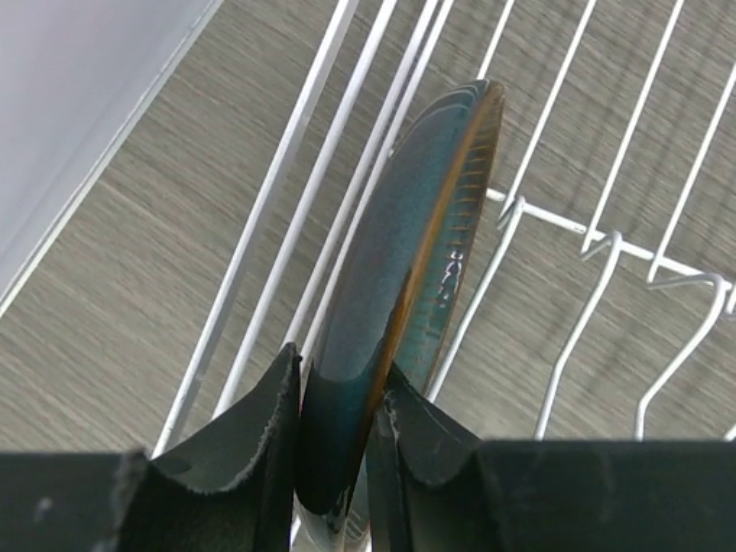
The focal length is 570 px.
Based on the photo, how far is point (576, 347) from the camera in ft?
0.780

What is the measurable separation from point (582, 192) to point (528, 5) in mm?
82

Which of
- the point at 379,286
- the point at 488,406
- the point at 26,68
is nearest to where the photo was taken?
the point at 379,286

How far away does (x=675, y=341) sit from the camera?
237 mm

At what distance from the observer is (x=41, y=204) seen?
24.3 centimetres

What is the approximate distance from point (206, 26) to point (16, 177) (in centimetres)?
10.1

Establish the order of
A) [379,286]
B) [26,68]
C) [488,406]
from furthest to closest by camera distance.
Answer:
[488,406] > [26,68] > [379,286]

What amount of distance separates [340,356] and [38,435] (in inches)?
7.93

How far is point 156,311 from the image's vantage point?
0.782 ft

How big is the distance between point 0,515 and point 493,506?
3.1 cm

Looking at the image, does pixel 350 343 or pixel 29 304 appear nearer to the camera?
pixel 350 343

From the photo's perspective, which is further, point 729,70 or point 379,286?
point 729,70

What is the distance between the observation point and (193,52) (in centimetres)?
24.1

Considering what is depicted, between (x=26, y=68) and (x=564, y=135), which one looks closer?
(x=26, y=68)

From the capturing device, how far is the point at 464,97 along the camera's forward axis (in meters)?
0.122

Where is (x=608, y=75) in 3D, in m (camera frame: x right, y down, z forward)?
(0.100, -0.083, 0.240)

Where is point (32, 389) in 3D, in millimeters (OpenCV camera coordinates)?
(-145, 49, 238)

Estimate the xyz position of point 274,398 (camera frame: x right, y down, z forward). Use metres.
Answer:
(-0.018, 0.023, 0.105)

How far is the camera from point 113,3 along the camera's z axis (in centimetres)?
21.7

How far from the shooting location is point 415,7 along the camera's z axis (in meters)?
0.241

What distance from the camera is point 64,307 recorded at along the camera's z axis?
239mm

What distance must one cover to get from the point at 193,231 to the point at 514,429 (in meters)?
0.159

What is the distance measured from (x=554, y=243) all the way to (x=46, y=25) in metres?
0.210
